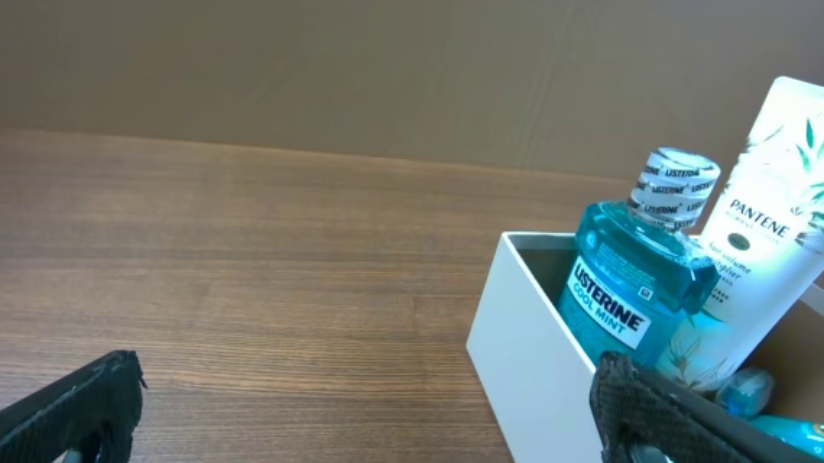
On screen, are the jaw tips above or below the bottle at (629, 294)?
below

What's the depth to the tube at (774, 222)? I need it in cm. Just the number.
24.6

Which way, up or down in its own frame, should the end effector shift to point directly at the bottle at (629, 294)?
down

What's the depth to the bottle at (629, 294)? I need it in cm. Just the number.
24.8

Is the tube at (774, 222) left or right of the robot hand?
right

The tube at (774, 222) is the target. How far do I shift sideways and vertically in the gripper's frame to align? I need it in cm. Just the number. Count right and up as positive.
21.5, -4.2

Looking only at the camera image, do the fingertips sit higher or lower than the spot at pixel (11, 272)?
lower

